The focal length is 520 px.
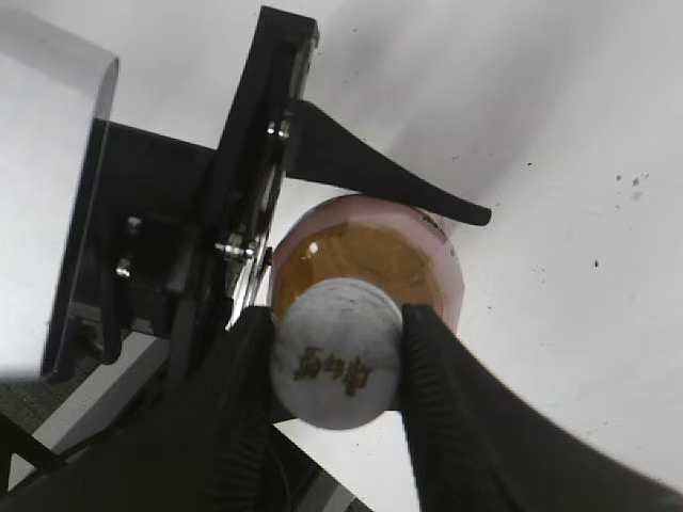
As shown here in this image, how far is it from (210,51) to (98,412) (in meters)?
0.456

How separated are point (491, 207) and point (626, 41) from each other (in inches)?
4.55

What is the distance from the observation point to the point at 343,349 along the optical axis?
4.12 inches

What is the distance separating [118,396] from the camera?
2.012 ft

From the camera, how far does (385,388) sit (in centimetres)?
10.6

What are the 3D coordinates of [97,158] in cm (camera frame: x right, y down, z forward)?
(-4.9, -1.5, 10.4)

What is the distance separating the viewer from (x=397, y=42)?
0.310m

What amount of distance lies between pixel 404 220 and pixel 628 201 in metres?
0.209

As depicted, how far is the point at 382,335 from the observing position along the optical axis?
0.107 m

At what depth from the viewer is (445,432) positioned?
0.080 meters

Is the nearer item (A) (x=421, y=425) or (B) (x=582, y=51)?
(A) (x=421, y=425)

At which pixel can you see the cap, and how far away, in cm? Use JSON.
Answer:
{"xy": [339, 368], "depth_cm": 10.5}

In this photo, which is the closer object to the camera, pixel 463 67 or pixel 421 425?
pixel 421 425

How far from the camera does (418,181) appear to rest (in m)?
0.159

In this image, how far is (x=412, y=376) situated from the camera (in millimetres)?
103

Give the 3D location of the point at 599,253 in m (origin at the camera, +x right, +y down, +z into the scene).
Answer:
(0.148, 0.010, 0.306)

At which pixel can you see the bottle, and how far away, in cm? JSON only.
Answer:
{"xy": [368, 251], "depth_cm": 14.2}

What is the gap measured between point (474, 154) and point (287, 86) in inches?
6.82

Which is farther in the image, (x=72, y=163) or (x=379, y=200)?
(x=379, y=200)
